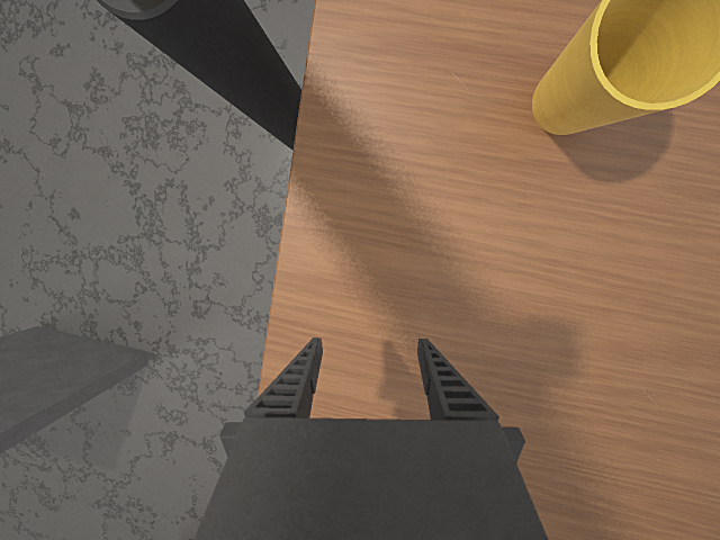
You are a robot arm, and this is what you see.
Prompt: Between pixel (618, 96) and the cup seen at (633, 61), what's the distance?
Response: Around 7.3 cm.

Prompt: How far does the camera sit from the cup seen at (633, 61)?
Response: Around 18.1 cm.

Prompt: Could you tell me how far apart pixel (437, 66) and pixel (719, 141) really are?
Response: Around 20.7 cm.

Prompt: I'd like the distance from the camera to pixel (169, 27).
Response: Around 22.6 cm.

